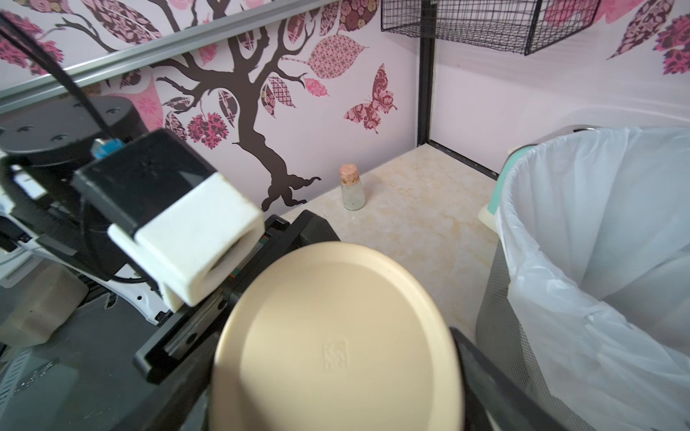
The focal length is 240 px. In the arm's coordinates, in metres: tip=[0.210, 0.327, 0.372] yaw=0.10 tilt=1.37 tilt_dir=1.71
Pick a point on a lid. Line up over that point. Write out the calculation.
Lid: pixel (336, 336)
Where the gripper would land: (338, 345)
Offset right in the picture ≈ 0.003 m
Offset up in the picture ≈ -0.006 m (measured in the arm's xy plane; from this camera angle, the point appears above the landing spot)
Picture right, in the arm's axes = (cos(yaw), sin(yaw)) = (cos(0.10), sin(0.10)) = (0.995, 0.100)
Picture up, in the arm's axes = (-sin(yaw), cos(yaw)) = (-0.100, 0.995)
Move = offset right × picture right + offset up × picture up = 0.003 × (0.995, 0.100) + (-0.006) × (-0.100, 0.995) = (0.004, -0.006) m
Goal = tip + move = (0.210, 0.327) + (0.004, -0.006) = (0.214, 0.321) m
Distance to move = √(0.004² + (-0.006)²) = 0.007 m
Lined up before the move (within 0.02 m)? 0.007 < 0.02, so yes
